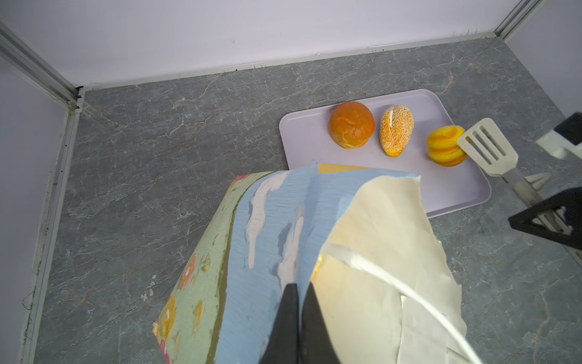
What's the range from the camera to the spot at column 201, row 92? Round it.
Estimated at 0.47 m.

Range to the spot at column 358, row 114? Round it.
About 0.40 m from the camera.

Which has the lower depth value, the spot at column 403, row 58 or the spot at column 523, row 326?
Should be the spot at column 523, row 326.

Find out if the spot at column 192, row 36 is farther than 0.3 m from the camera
Yep

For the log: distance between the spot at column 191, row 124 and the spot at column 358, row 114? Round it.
About 0.35 m.

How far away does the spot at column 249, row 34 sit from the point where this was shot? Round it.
Roughly 0.47 m.

